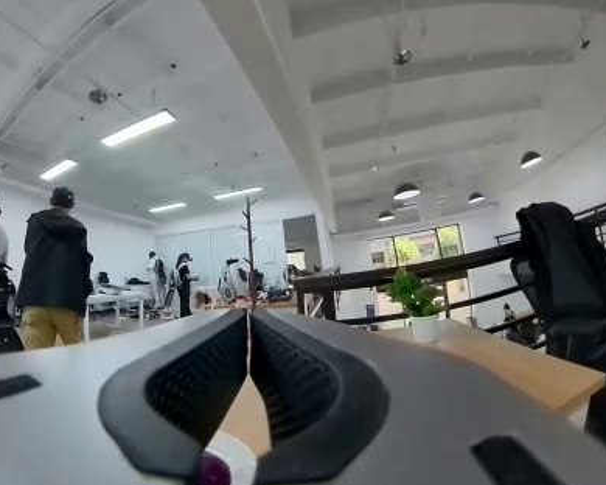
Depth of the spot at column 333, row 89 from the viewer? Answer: Its depth is about 11.0 feet.
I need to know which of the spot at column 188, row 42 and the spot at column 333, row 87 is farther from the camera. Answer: The spot at column 333, row 87 lies farther out.
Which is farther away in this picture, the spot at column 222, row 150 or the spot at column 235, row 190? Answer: The spot at column 235, row 190, by depth.
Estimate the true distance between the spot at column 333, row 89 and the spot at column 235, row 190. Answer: It comes to 12.4 feet.
